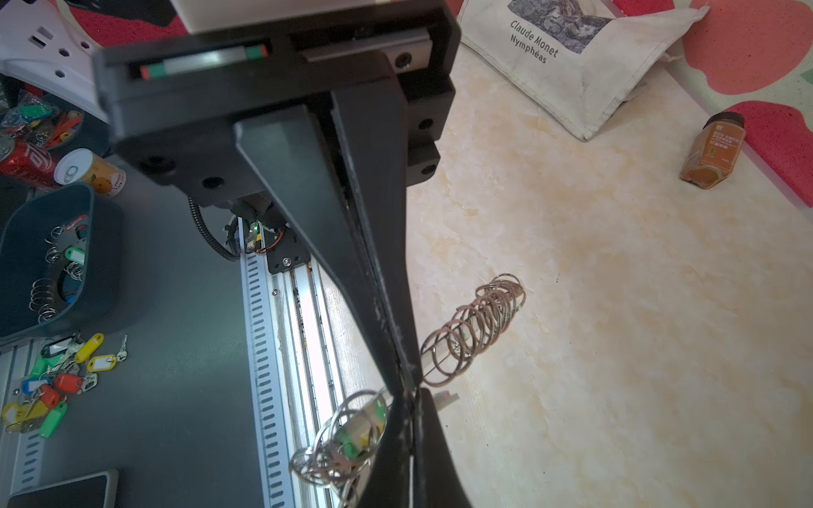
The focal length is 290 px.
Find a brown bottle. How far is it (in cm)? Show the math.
Pixel: (718, 143)
Endpoints: (700, 186), (732, 112)
Span in the image = √((732 - 700)² + (186 - 112)²) = 81 px
Real span ≈ 11.6 cm
Depth = focal length · real span / span in the image = 290 · 11.6 / 81 = 41.5 cm
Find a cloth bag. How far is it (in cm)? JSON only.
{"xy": [577, 57], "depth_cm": 46.3}
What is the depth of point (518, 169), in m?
0.493
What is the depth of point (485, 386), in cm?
38.7
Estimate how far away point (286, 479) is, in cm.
37.9
